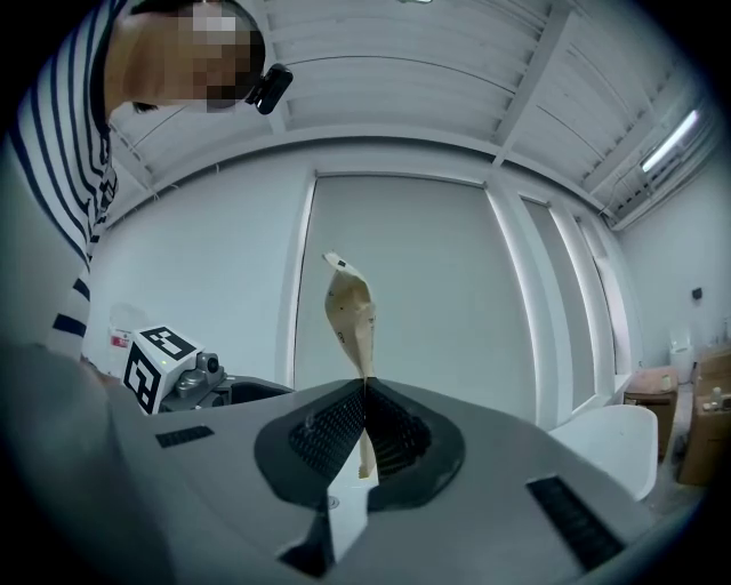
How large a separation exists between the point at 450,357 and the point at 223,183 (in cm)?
206.1

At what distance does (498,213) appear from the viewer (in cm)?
116.5

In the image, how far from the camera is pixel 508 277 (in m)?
1.008

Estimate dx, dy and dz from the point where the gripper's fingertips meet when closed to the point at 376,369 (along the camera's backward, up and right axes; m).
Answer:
(-0.695, -0.332, 0.050)

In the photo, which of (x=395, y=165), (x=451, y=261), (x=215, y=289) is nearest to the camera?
(x=215, y=289)

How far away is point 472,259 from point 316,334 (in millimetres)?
1061

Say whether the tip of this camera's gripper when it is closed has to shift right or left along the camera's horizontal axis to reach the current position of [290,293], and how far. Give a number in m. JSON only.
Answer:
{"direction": "left", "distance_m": 0.395}

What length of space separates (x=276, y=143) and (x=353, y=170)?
25.95 inches

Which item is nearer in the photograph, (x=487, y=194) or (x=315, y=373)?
(x=315, y=373)

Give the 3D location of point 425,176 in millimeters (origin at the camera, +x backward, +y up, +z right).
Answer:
(-1249, 965, 485)

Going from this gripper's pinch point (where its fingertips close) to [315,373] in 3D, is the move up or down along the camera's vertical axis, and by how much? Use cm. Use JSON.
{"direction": "down", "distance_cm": 34.4}

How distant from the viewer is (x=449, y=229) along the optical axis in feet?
3.627

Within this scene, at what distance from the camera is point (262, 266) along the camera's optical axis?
2.537 ft

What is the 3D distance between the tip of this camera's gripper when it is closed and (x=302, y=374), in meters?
0.810

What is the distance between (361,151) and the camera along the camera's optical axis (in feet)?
3.647

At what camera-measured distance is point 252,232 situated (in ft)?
2.773

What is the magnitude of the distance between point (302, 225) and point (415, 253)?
0.730 meters

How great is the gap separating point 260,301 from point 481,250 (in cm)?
137.3

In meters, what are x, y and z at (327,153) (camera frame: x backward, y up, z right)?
(-1.103, 1.064, -0.311)

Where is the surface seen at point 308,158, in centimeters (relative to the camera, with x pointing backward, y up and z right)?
(-109.0, 102.3, -44.9)

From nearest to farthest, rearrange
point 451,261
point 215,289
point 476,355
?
point 215,289 → point 476,355 → point 451,261

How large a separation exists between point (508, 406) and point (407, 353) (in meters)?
0.745

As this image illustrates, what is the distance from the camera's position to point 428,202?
46.40 inches

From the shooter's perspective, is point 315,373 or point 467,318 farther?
point 467,318

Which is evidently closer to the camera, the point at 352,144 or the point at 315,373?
the point at 315,373

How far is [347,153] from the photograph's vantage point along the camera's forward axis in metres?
1.100

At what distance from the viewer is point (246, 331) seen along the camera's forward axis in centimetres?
66.7
